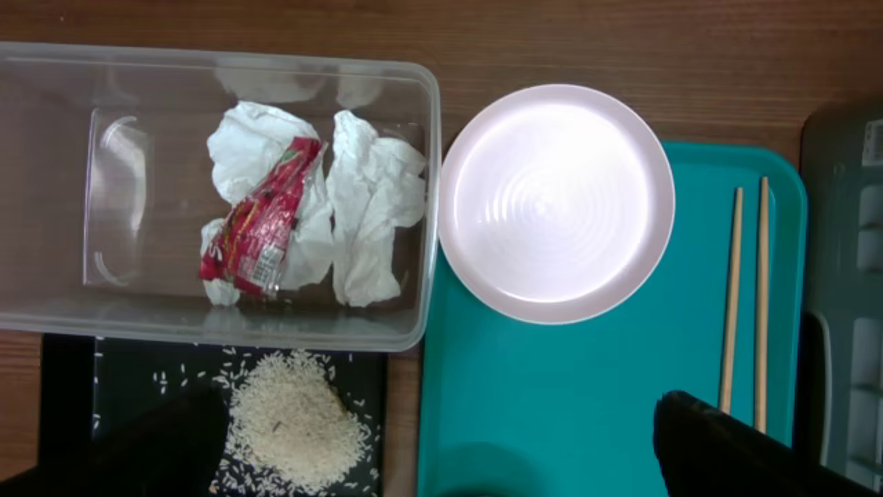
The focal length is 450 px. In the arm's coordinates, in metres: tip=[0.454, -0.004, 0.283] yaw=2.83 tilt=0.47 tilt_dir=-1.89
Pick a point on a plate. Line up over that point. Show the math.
Plate: at (556, 216)
Spot straight below the gripper: (438, 296)
Gap right in the picture ~ 0.096 m
Gap up in the picture ~ 0.068 m
Picture right, in the arm's axes = (cos(yaw), sin(yaw)) = (cos(2.83), sin(2.83)) = (-0.952, 0.307)
Picture up, in the arm's axes = (-sin(yaw), cos(yaw)) = (-0.307, -0.952)
Move = gap right * picture right + gap up * picture up = 0.096 * (-0.952, 0.307) + 0.068 * (-0.307, -0.952) = (-0.112, -0.035) m
Target = tip + move = (0.454, -0.004) + (-0.112, -0.035) = (0.342, -0.039) m
Distance to move = sqrt((-0.112)**2 + (-0.035)**2) = 0.117 m
Lined up before the move (within 0.02 m)? 0.117 >= 0.02, so no
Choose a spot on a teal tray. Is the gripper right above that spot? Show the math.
Teal tray: at (544, 392)
Spot straight below the gripper: (438, 296)
Gap right in the picture ~ 0.090 m
Gap up in the picture ~ -0.081 m
Picture right, in the arm's axes = (cos(yaw), sin(yaw)) = (cos(2.83), sin(2.83)) = (-0.952, 0.307)
Picture up, in the arm's axes = (-sin(yaw), cos(yaw)) = (-0.307, -0.952)
Move = gap right * picture right + gap up * picture up = 0.090 * (-0.952, 0.307) + (-0.081) * (-0.307, -0.952) = (-0.061, 0.105) m
Target = tip + move = (0.454, -0.004) + (-0.061, 0.105) = (0.393, 0.101) m
Distance to move = sqrt((-0.061)**2 + 0.105**2) = 0.121 m
Lined up (within 0.02 m)? 0.121 >= 0.02, so no
